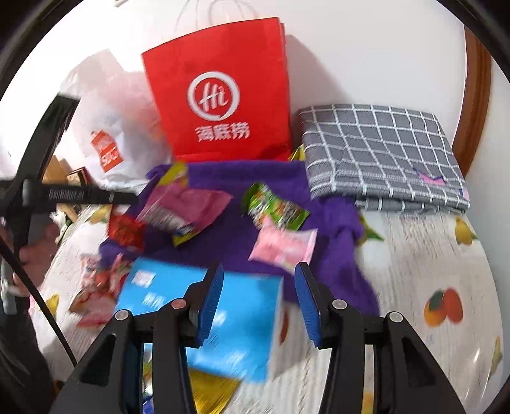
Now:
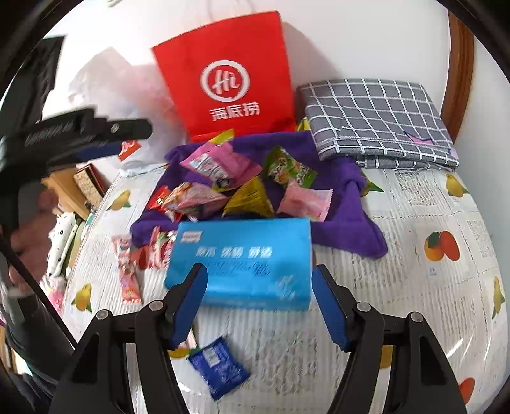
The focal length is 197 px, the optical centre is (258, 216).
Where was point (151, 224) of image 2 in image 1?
[115, 250]
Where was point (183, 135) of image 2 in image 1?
[169, 153]
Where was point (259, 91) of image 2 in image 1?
[250, 111]
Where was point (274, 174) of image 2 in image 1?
[253, 214]
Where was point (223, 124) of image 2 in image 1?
[209, 146]
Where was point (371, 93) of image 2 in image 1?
[379, 121]
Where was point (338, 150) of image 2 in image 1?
[334, 188]
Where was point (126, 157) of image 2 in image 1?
[109, 169]
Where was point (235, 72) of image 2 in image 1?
[224, 87]
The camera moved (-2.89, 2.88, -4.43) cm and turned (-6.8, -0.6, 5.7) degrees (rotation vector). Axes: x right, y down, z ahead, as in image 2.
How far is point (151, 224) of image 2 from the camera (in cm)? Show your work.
Match in image 1: (115, 250)
Lens distortion: too large to triangulate
Depth by eye ≈ 27.2 cm
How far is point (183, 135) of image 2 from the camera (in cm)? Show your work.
Match in image 1: (169, 153)
Lens distortion: too large to triangulate
Depth by eye ≈ 40.4 cm
